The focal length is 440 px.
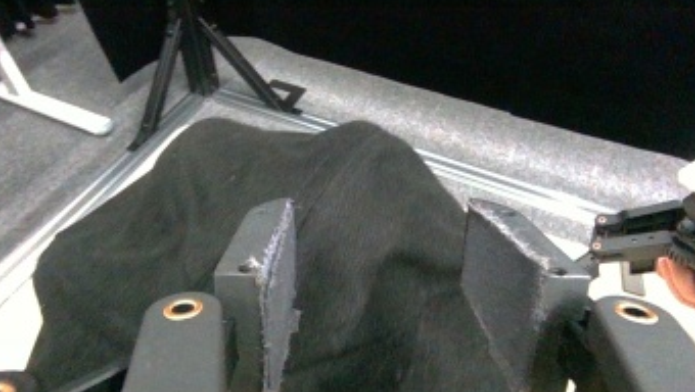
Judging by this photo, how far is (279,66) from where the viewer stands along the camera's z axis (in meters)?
1.50

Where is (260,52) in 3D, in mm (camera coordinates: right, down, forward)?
(-304, -504, 1552)

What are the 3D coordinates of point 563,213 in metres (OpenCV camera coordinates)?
(0.543, 0.044, 1.119)

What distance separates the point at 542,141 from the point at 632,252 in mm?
1077

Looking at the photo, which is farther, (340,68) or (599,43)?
(340,68)

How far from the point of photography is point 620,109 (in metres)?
1.20

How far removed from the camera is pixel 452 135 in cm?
130.8

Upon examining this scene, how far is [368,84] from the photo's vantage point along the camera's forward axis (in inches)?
57.23

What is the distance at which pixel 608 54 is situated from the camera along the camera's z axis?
3.664 ft

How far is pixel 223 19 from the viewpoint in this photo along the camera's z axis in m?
1.56

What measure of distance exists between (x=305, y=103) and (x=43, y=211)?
0.82 metres

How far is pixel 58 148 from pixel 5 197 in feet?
0.73

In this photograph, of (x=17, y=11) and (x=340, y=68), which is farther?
(x=17, y=11)

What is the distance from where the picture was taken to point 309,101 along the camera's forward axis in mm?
1390

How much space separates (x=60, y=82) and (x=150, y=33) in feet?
1.61

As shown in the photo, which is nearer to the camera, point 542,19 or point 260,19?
point 542,19

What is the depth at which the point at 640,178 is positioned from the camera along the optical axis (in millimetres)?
1212

